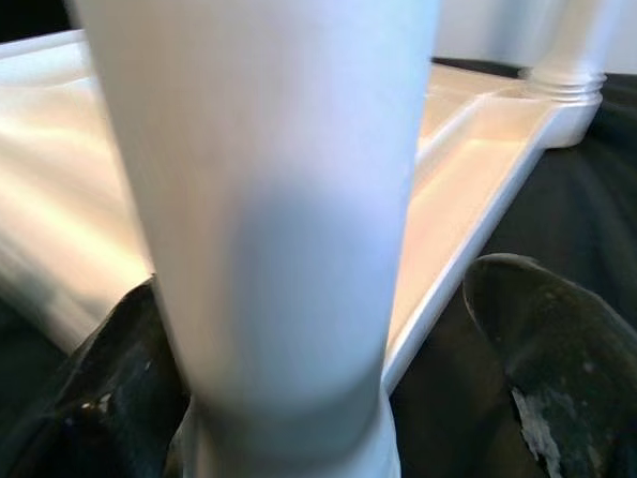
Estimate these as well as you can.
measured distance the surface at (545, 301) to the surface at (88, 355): 7.4 cm.
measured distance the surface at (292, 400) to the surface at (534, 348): 4.3 cm.
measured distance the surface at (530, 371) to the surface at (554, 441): 1.1 cm.
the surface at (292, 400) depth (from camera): 6.3 cm.
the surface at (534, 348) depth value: 7.5 cm.
